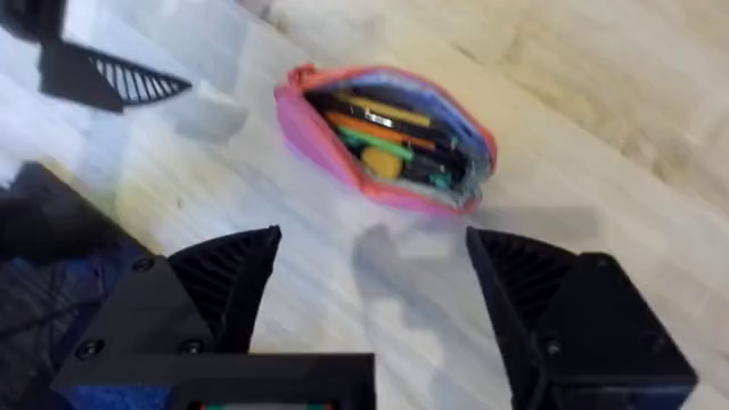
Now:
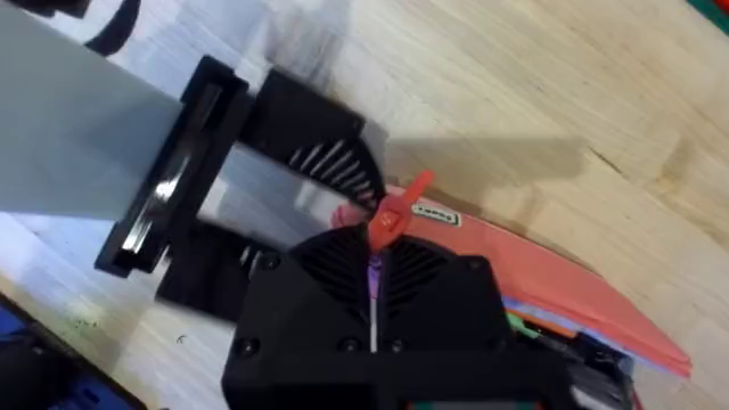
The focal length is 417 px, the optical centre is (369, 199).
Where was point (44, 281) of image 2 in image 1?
[89, 169]
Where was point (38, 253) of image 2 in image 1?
[87, 149]
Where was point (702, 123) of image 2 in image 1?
[528, 23]
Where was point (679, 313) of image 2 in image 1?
[527, 159]
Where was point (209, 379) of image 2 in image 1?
[199, 232]
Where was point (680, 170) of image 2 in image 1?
[517, 57]
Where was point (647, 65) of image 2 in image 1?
out of view
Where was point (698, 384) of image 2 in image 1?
[546, 211]
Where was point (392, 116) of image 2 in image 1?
[319, 37]
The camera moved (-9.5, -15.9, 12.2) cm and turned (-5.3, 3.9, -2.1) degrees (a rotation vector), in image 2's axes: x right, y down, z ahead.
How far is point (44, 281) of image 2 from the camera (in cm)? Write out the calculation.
Match in image 1: (89, 169)
Lens distortion: small
Corrected for the turn = (89, 169) rotated by (5.3, -3.9, 2.1) degrees = (44, 116)
Parallax in y = 116 - 281 = -165 px
Pixels from centre = 116 - 199 = -83 px
Depth = (focal length × move down - pixels from centre × move ahead) / parallax = (417 × (-15.9) - (-83) × 12.2) / (-165) = (-6630.3 - (-1012.6)) / (-165) = -5617.7 / (-165) = 34.0 cm
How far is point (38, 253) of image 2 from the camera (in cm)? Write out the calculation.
Match in image 1: (87, 149)
Lens distortion: small
Corrected for the turn = (87, 149) rotated by (5.3, -3.9, 2.1) degrees = (41, 94)
Parallax in y = 94 - 253 = -159 px
Pixels from centre = 94 - 199 = -105 px
Depth = (focal length × move down - pixels from centre × move ahead) / parallax = (417 × (-15.9) - (-105) × 12.2) / (-159) = (-6630.3 - (-1281)) / (-159) = -5349.3 / (-159) = 33.6 cm
